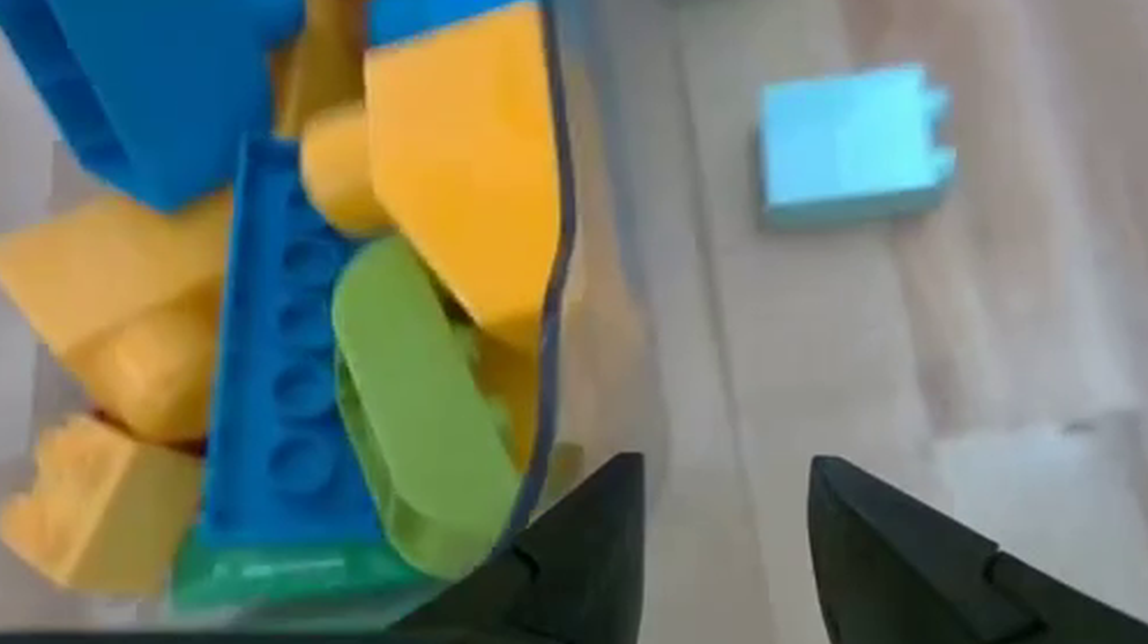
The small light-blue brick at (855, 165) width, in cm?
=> I'd say 4.0 cm.
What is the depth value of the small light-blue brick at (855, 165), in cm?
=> 17.8 cm, roughly.
